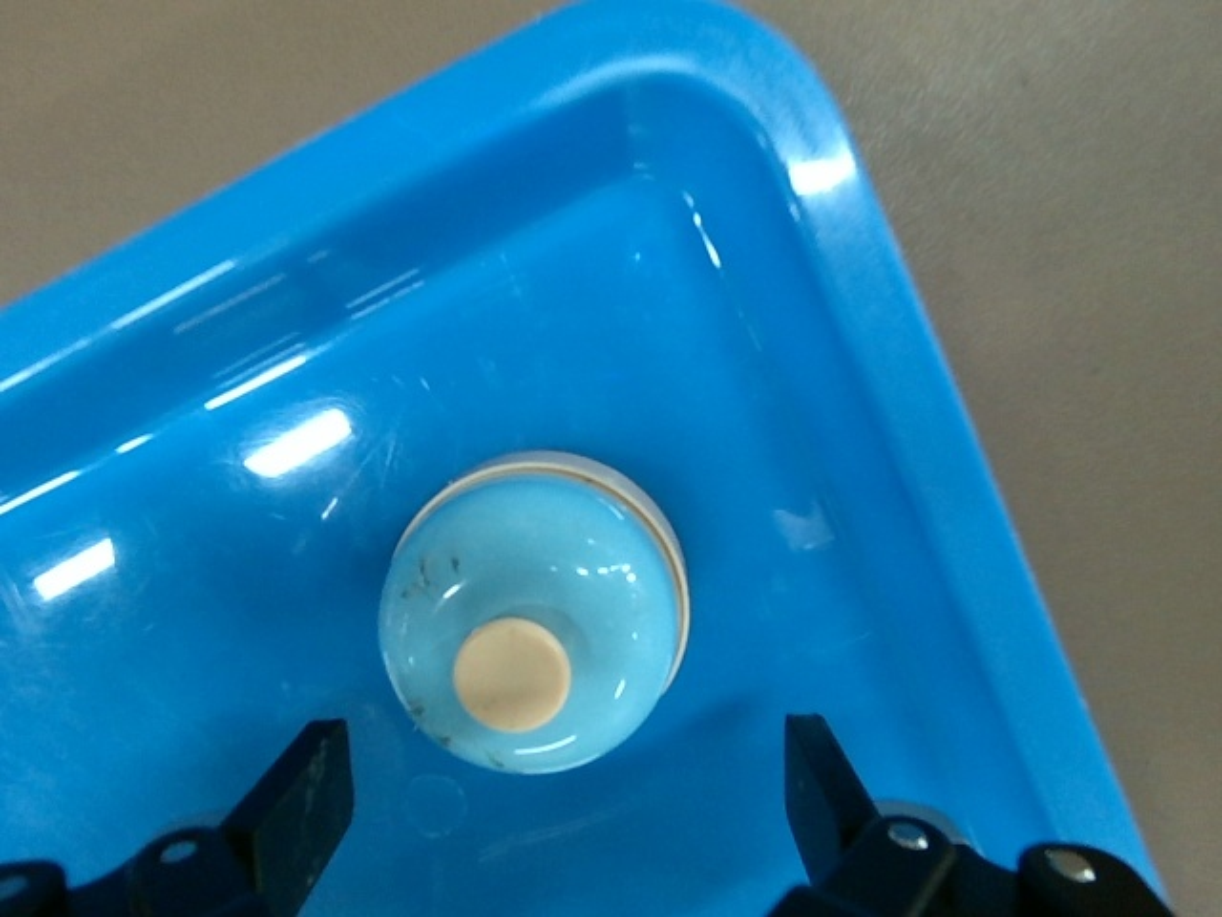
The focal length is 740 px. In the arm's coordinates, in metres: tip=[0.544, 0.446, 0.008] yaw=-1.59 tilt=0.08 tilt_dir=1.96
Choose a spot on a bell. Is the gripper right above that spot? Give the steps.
Bell: at (531, 623)
Where the gripper would land: (567, 730)
Gap right in the image ≈ -0.001 m
Gap up in the image ≈ 0.037 m
Image right, in the arm's axes = (cos(yaw), sin(yaw)) = (cos(-1.59), sin(-1.59)) = (-0.019, -1.000)
Image up, in the arm's axes = (-sin(yaw), cos(yaw)) = (1.000, -0.019)
Move = gap right · image right + gap up · image up = -0.001 · (-0.019, -1.000) + 0.037 · (1.000, -0.019) = (0.037, 0.000) m
New position = tip + move = (0.544, 0.446) + (0.037, 0.000) = (0.581, 0.446) m
Length of the move = √(0.037² + 0.000²) = 0.037 m
Lined up (within 0.02 m)? 0.037 ≥ 0.02, so no
